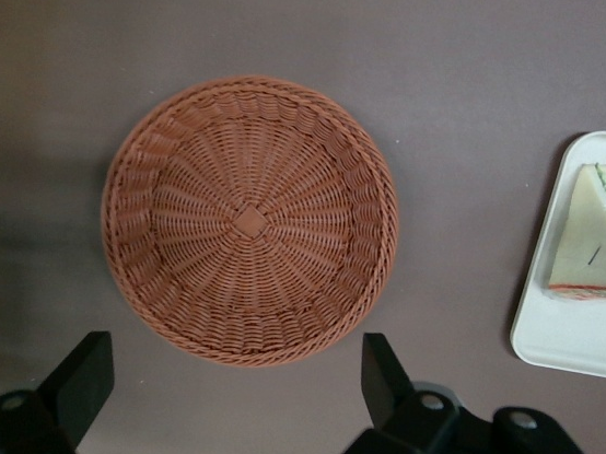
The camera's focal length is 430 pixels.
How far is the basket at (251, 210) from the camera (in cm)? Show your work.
True size ≈ 29.6 cm
Opposite edges: (102, 221), (397, 221)
Size in pixels = 397 - 102 = 295 px
Depth = focal length * true size / size in pixels = 430 * 29.6 / 295 = 43.1 cm
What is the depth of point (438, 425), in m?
0.10
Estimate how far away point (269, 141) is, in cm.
44.6
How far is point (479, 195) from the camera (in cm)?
46.1
